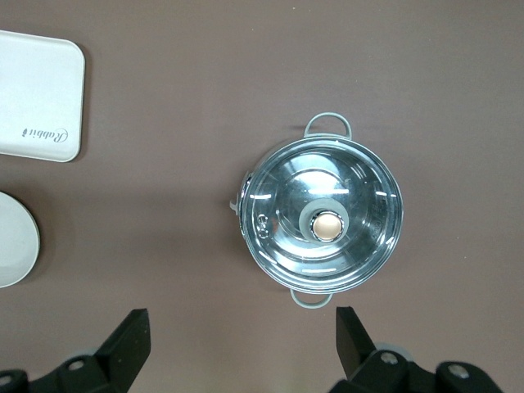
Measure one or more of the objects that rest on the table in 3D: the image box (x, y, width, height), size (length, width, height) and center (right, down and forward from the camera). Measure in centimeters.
- pot with glass lid: [231, 112, 172, 196]; [28.8, 25.1, 18.2]; [9.9, 4.9, 51.8] cm

